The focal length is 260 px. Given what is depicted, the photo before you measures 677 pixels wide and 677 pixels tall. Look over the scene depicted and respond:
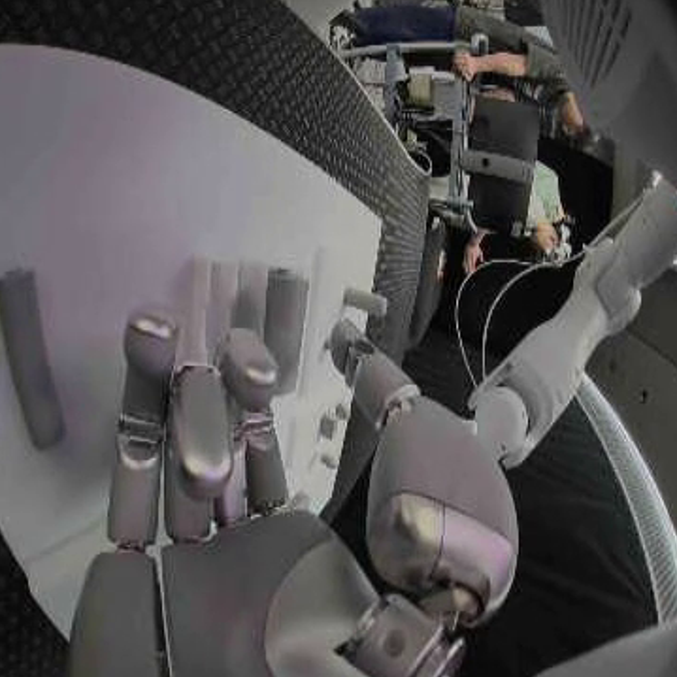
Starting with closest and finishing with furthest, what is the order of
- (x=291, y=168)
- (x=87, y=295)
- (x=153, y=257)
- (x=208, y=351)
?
(x=87, y=295) → (x=153, y=257) → (x=208, y=351) → (x=291, y=168)

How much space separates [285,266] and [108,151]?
4.82 inches

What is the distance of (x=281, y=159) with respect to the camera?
0.147m

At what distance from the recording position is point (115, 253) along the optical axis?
0.238 ft

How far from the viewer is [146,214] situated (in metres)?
0.081

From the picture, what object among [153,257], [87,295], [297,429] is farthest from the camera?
[297,429]

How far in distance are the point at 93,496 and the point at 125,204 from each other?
0.111 meters

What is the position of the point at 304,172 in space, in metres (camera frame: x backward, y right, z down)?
(-0.170, -0.021, -0.097)

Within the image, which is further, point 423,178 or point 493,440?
point 423,178

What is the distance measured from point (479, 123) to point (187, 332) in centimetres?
140.0

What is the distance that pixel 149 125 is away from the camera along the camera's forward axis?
7.2cm

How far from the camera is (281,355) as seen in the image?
142mm

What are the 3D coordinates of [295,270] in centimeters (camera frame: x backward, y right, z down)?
(-18.1, -3.1, -4.0)

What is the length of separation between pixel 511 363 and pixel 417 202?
325 millimetres

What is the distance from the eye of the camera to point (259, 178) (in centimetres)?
13.4

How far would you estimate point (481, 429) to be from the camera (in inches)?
12.77

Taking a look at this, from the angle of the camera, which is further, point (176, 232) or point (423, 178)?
point (423, 178)

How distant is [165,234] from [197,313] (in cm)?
3.6

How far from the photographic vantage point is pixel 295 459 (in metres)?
0.250

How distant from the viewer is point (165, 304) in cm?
9.8

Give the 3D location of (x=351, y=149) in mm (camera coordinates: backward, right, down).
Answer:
(-231, 18, -151)

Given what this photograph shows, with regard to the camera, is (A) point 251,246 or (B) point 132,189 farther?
(A) point 251,246

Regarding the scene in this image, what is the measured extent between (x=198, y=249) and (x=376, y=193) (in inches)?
10.00
